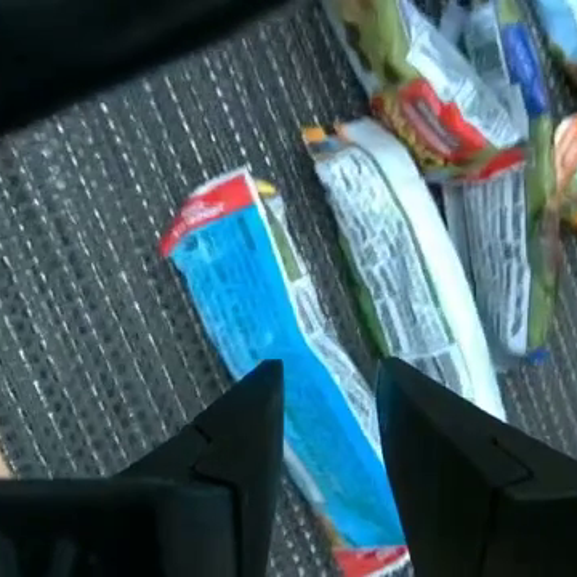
Operator: If this photo were cut into a left photo and a right photo, which one, right or left, would the silvery bar at (401,263) mostly fit into?
Robot: Right.
Operator: To swap the silvery bar at (401,263) and the blue granola bar at (270,347), which way should someone at the camera slide the blue granola bar at (270,347), right or left?
Robot: Right.
